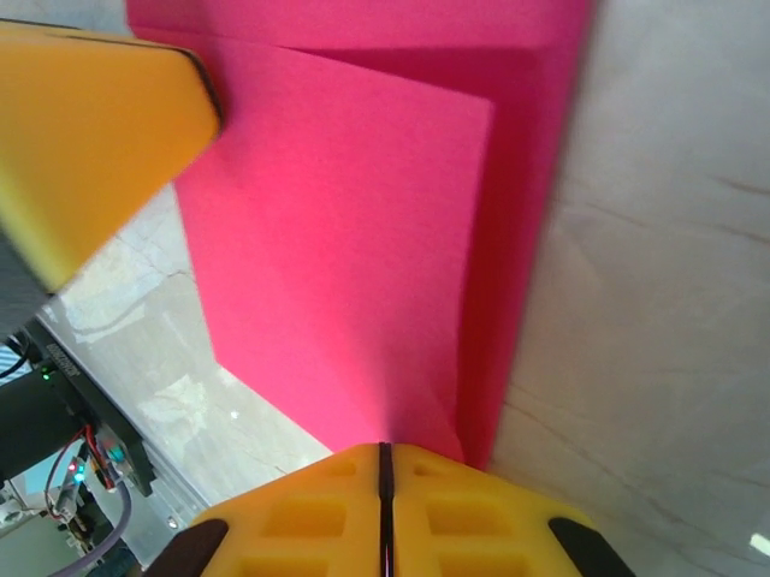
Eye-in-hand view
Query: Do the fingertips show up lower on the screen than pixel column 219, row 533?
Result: no
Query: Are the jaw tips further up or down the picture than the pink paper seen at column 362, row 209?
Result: down
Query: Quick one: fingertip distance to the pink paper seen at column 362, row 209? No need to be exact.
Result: roughly 0.05 m
